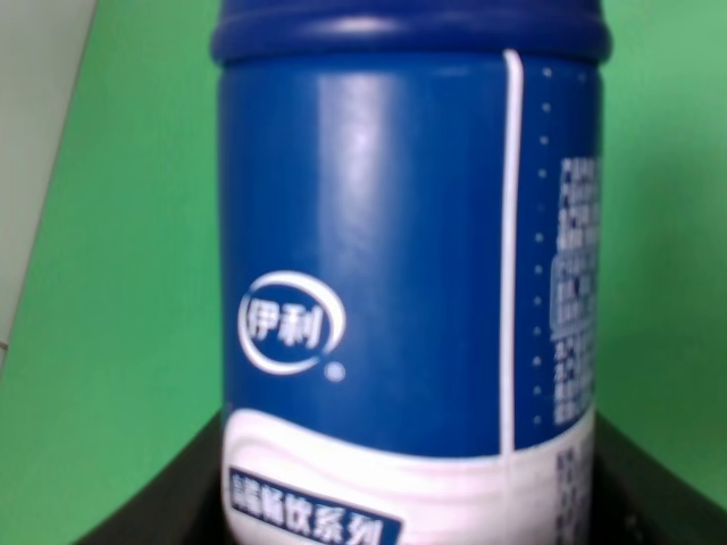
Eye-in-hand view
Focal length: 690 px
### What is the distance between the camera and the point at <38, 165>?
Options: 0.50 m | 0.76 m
0.50 m

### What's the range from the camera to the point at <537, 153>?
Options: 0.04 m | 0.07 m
0.07 m

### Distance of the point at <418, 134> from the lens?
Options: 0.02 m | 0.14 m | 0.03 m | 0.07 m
0.07 m

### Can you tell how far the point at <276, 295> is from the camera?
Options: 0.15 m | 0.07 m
0.07 m

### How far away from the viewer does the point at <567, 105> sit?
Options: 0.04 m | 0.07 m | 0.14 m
0.07 m

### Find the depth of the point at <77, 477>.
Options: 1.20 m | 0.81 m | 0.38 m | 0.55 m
0.38 m

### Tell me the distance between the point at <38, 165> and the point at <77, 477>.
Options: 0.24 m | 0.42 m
0.24 m

